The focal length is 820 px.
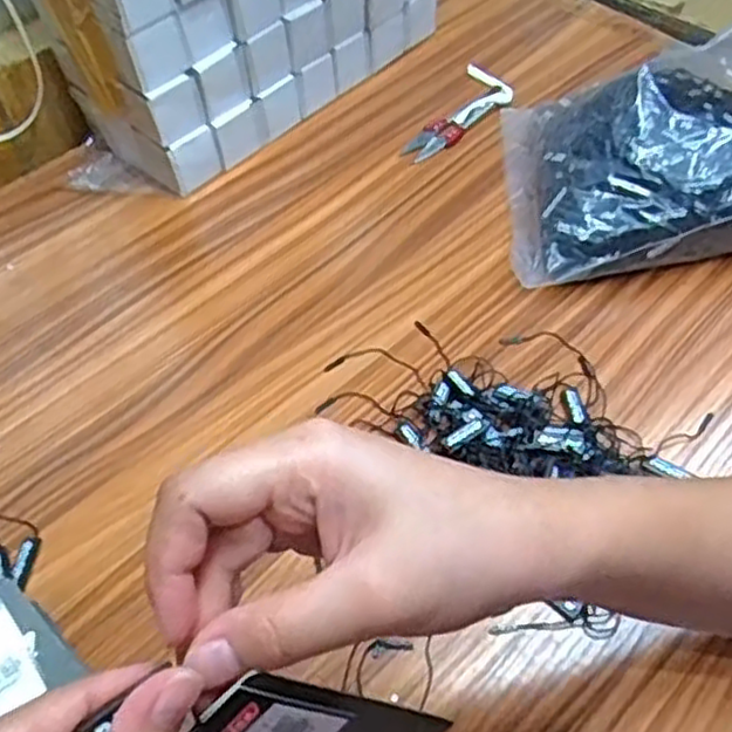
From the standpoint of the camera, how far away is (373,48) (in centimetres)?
64.5

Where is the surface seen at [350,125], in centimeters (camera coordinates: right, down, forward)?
(-1.2, -18.6, 62.3)

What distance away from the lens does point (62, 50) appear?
57.2 centimetres

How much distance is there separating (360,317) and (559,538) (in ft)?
0.945

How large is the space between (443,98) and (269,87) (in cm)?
14.3

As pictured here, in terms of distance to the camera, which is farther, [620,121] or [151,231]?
[151,231]

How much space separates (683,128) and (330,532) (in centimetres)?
37.6

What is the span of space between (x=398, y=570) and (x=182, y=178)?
0.425 m

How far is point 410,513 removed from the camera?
229 mm

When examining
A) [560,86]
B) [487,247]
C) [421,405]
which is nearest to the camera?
[421,405]

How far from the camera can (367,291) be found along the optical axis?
0.528 meters

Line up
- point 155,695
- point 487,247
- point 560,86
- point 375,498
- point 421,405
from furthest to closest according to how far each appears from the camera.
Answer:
point 560,86 > point 487,247 > point 421,405 > point 375,498 > point 155,695

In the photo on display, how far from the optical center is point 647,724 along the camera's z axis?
370 mm

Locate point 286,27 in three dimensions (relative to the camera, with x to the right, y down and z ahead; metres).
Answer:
(-0.056, -0.240, 0.566)

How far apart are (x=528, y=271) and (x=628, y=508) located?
268 millimetres

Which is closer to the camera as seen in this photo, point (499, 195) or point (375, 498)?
point (375, 498)

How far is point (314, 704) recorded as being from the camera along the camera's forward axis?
9.67 inches

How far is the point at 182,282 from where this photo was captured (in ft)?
1.790

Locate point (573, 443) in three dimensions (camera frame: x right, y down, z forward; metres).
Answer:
(0.110, 0.040, 0.434)

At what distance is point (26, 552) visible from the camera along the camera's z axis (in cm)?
43.2

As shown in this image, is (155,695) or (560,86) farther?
(560,86)

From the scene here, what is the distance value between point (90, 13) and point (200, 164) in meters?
0.122

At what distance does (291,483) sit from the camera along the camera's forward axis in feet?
0.738
